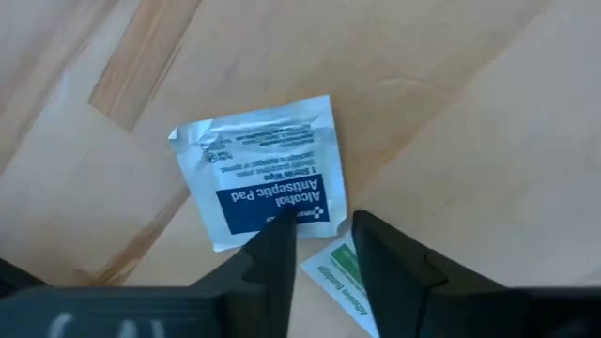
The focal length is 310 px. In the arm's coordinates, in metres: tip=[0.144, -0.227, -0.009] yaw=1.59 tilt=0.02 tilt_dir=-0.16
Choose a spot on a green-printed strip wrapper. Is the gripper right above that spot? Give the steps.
Green-printed strip wrapper: pixel (331, 270)
Where the gripper would land: (330, 224)
Error right in the image ~ 0.001 m
Error up in the image ~ -0.020 m
Image right, in the arm's axes = (cos(yaw), sin(yaw)) = (cos(1.59), sin(1.59)) = (-0.019, 1.000)
Image up, in the arm's axes = (-sin(yaw), cos(yaw)) = (-1.000, -0.019)
Move = error right * image right + error up * image up = 0.001 * (-0.019, 1.000) + (-0.020) * (-1.000, -0.019) = (0.020, 0.001) m
New position = tip + move = (0.144, -0.227) + (0.020, 0.001) = (0.164, -0.226) m
Distance to move = sqrt(0.020**2 + 0.001**2) = 0.02002 m
Lined up (within 0.02 m)? 0.02002 >= 0.02, so no
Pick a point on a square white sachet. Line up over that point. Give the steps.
Square white sachet: pixel (264, 174)
Where the gripper would land: (330, 224)
Error right in the image ~ -0.023 m
Error up in the image ~ 0.019 m
Image right, in the arm's axes = (cos(yaw), sin(yaw)) = (cos(1.59), sin(1.59)) = (-0.019, 1.000)
Image up, in the arm's axes = (-sin(yaw), cos(yaw)) = (-1.000, -0.019)
Move = error right * image right + error up * image up = -0.023 * (-0.019, 1.000) + 0.019 * (-1.000, -0.019) = (-0.019, -0.023) m
New position = tip + move = (0.144, -0.227) + (-0.019, -0.023) = (0.125, -0.250) m
Distance to move = sqrt((-0.019)**2 + (-0.023)**2) = 0.030 m
Lined up already (within 0.02 m)? 0.030 >= 0.02, so no
